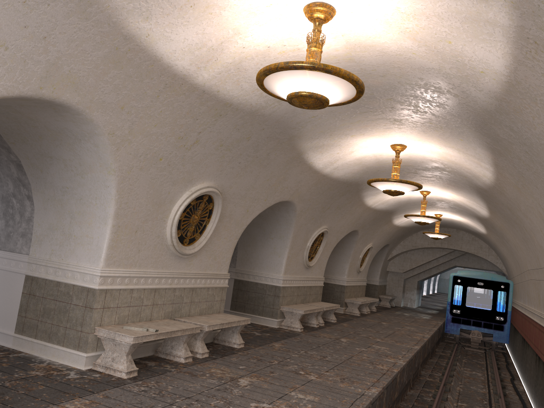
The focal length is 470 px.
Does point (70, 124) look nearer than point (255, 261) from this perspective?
Yes

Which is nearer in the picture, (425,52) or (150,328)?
(425,52)

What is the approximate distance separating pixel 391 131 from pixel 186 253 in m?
3.95

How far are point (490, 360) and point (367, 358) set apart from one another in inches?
391

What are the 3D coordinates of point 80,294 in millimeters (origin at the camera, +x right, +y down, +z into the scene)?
(-2409, 1133, 5926)

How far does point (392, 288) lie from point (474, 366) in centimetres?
792

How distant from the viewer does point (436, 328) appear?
15.9 m

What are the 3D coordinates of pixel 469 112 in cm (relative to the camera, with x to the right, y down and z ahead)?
(244, -112, 582)

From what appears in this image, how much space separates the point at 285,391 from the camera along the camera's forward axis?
19.6 feet

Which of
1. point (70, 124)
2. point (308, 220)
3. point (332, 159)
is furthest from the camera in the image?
point (308, 220)

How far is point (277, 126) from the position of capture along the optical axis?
7.10 meters

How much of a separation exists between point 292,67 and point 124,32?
162cm

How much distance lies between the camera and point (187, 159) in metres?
6.49

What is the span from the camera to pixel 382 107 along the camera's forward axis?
684 centimetres

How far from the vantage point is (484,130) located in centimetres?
609

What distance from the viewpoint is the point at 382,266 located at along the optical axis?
22.4 m

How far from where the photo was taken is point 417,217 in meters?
12.8

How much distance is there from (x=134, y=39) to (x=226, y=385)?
13.6 ft

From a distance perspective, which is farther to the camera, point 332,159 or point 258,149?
point 332,159

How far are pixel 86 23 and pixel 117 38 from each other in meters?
0.34

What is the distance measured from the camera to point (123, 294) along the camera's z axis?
6263 millimetres

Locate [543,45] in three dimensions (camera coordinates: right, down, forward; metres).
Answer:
(1.90, -1.11, 3.30)

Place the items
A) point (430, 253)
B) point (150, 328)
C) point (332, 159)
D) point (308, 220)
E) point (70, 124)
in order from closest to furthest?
point (70, 124), point (150, 328), point (332, 159), point (308, 220), point (430, 253)
